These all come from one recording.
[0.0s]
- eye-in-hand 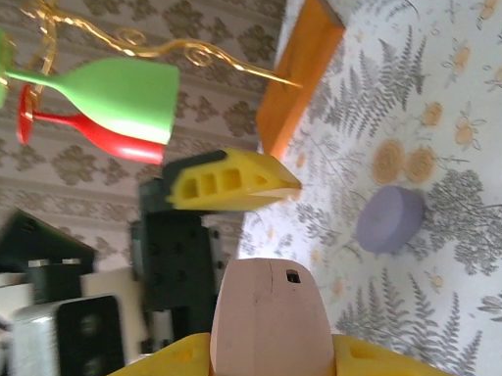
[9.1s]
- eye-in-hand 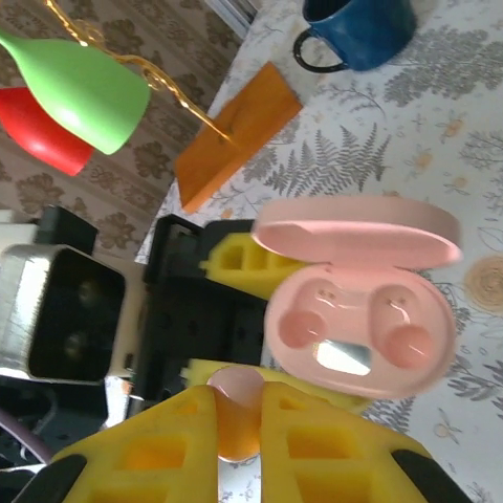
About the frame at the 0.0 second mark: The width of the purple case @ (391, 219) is 0.047 meters.
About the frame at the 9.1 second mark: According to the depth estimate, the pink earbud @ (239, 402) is 0.085 meters from the camera.
